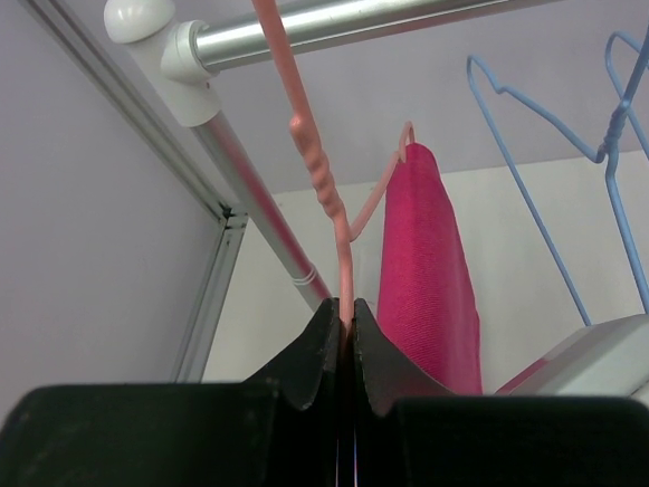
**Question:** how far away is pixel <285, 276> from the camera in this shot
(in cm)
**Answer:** Roughly 70.7 centimetres.

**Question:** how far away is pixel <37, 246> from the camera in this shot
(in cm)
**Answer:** Roughly 53.1 centimetres.

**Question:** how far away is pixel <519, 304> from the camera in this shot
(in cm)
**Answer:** Roughly 54.8 centimetres.

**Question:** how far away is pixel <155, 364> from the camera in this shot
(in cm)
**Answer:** Roughly 69.0 centimetres.

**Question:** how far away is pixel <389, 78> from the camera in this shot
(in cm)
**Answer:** Roughly 58.9 centimetres.

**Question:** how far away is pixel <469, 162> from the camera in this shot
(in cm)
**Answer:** Roughly 68.8 centimetres.

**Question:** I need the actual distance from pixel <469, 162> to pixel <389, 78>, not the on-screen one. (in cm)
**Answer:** Around 19.8 centimetres, point to point.

